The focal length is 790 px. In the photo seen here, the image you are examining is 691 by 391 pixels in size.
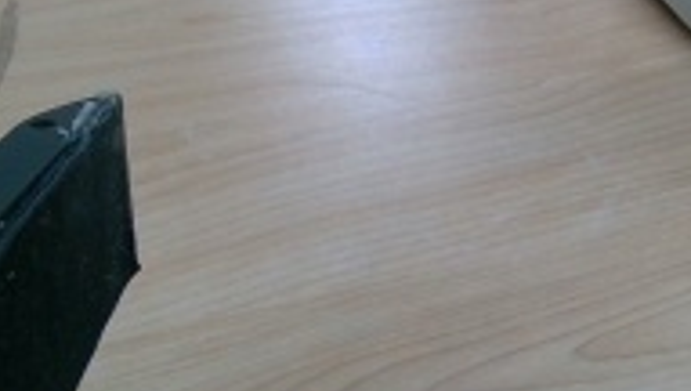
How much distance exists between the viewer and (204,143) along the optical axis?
33.0 centimetres

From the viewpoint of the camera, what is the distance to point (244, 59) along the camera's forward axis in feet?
1.21

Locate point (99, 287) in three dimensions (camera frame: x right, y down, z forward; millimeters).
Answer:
(-28, 10, 91)

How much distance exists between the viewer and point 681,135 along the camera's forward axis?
31.7 cm

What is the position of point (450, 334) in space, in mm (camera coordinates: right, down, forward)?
(34, 45, 259)

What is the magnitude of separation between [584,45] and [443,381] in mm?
190

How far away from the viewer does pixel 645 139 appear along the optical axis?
31.7 cm

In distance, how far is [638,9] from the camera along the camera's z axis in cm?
38.2

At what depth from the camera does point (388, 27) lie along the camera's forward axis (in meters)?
0.38

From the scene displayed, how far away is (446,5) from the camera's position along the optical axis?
0.39 meters

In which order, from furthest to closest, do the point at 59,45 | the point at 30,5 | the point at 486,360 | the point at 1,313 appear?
1. the point at 30,5
2. the point at 59,45
3. the point at 486,360
4. the point at 1,313

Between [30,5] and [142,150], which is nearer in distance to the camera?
[142,150]

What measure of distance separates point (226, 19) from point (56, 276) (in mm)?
329

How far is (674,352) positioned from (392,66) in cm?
17.4

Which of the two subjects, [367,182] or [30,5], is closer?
[367,182]

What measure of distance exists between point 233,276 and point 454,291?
77 mm

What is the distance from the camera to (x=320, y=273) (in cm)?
28.0

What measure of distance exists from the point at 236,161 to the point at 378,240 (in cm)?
7.2

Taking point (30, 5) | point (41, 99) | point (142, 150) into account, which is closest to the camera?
point (142, 150)

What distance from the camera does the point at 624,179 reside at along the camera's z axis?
0.30 m

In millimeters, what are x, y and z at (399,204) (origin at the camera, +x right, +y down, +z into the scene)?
(21, 3, 301)

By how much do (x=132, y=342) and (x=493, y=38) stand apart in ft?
0.71

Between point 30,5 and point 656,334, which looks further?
point 30,5
